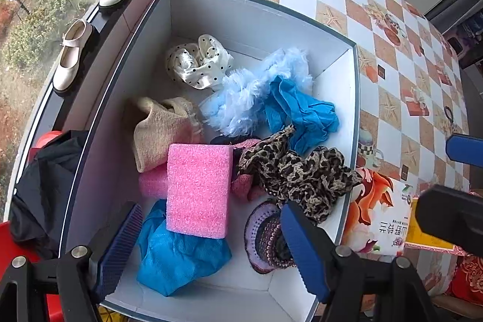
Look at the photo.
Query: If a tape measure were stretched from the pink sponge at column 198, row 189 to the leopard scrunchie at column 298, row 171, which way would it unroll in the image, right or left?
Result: right
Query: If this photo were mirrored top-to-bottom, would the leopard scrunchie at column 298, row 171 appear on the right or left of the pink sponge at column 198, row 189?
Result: right
